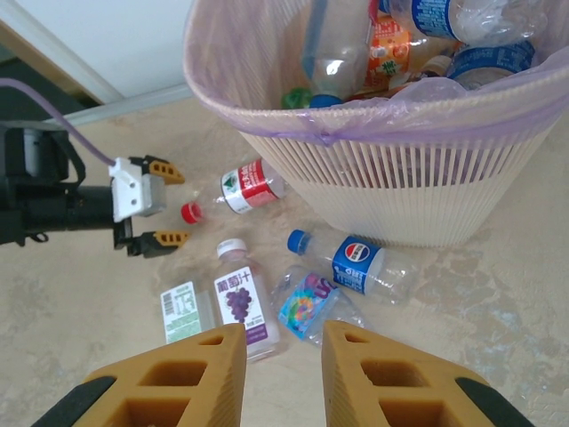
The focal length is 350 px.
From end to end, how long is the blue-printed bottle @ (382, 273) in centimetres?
16 cm

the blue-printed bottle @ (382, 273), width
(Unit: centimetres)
6 cm

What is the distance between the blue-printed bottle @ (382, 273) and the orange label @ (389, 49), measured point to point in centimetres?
23 cm

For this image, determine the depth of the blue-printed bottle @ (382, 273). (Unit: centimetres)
37 cm

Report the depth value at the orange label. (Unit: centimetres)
34 cm

